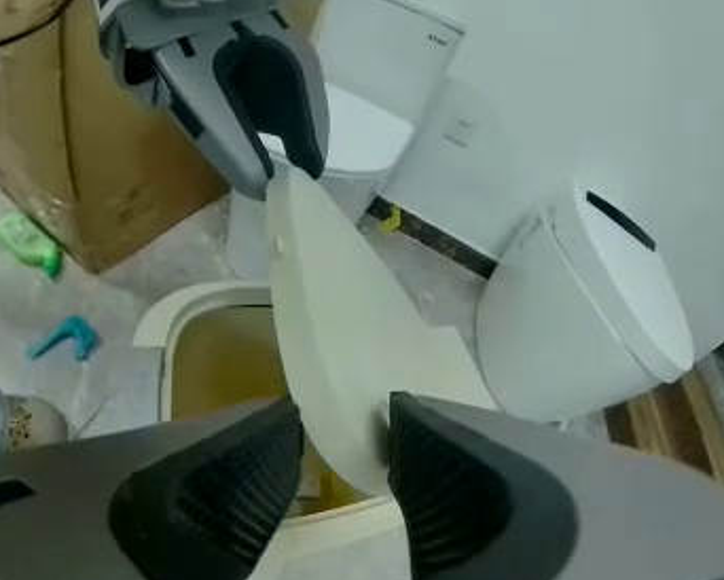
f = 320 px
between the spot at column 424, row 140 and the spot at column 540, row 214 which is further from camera spot at column 424, row 140
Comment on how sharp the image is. The image is somewhat soft and lacks fine detail.
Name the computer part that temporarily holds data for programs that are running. RAM
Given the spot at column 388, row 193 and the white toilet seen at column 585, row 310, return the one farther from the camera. spot at column 388, row 193
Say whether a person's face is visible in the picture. No, no person's face is visible.
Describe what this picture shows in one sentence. A gripper's jaws and a second gripper hold a pale, curved panel above an open container, with white bathroom-style fixtures, a cardboard box and small items on the floor around it.
